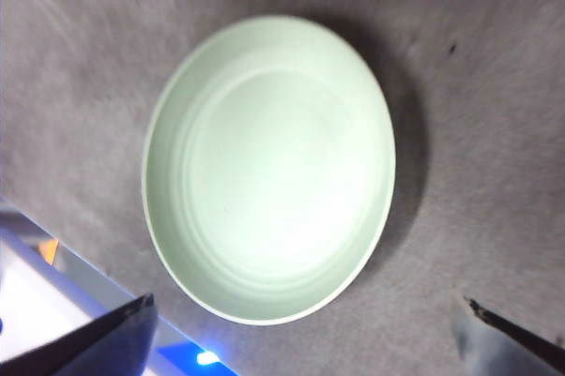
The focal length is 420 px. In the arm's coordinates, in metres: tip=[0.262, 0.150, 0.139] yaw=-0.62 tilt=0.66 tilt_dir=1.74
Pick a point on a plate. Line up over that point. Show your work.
Plate: at (270, 168)
Going straight down, the gripper lands at: (412, 284)
Offset right in the picture ≈ -0.094 m
Offset up in the picture ≈ 0.075 m
Picture right, in the arm's axes = (cos(yaw), sin(yaw)) = (cos(-0.62), sin(-0.62)) = (0.814, -0.581)
Picture up, in the arm's axes = (-sin(yaw), cos(yaw)) = (0.581, 0.814)
Move = offset right * picture right + offset up * picture up = -0.094 * (0.814, -0.581) + 0.075 * (0.581, 0.814) = (-0.033, 0.116) m
New position = tip + move = (0.262, 0.150) + (-0.033, 0.116) = (0.229, 0.266) m
Distance to move = sqrt((-0.033)^2 + 0.116^2) = 0.121 m
Already lined up (within 0.02 m)? 0.121 >= 0.02, so no
